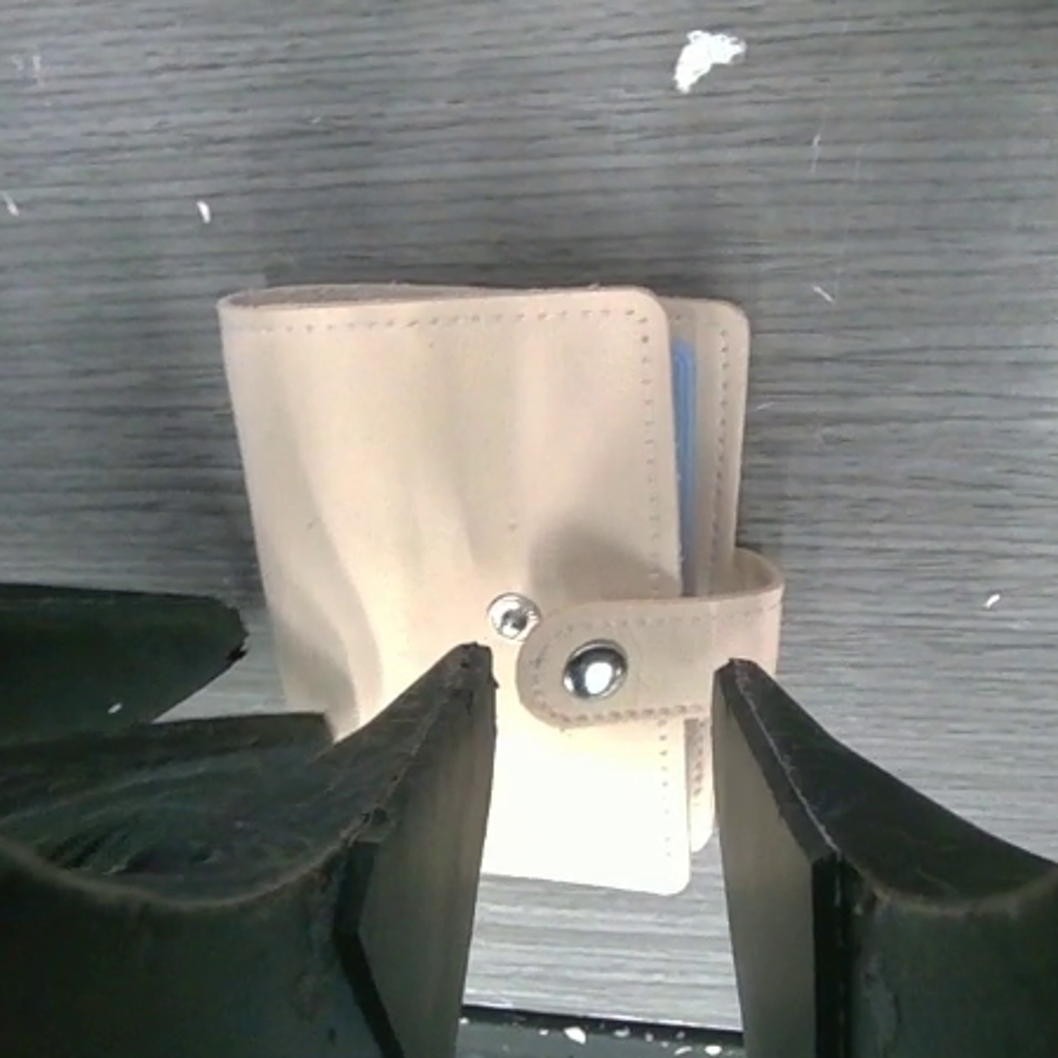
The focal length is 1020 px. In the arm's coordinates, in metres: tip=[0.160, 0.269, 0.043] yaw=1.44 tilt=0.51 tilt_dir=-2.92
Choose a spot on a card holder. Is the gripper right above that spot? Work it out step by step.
Card holder: pixel (466, 445)
Spot straight below the gripper: (601, 681)
Gap right in the picture ~ -0.021 m
Gap up in the picture ~ 0.032 m
Picture right, in the arm's axes = (cos(yaw), sin(yaw)) = (cos(1.44), sin(1.44)) = (0.130, 0.991)
Picture up, in the arm's axes = (-sin(yaw), cos(yaw)) = (-0.991, 0.130)
Move = gap right * picture right + gap up * picture up = -0.021 * (0.130, 0.991) + 0.032 * (-0.991, 0.130) = (-0.034, -0.017) m
Target = tip + move = (0.160, 0.269) + (-0.034, -0.017) = (0.126, 0.252) m
Length of the move = sqrt((-0.034)**2 + (-0.017)**2) = 0.038 m
Lined up (within 0.02 m)? 0.038 >= 0.02, so no
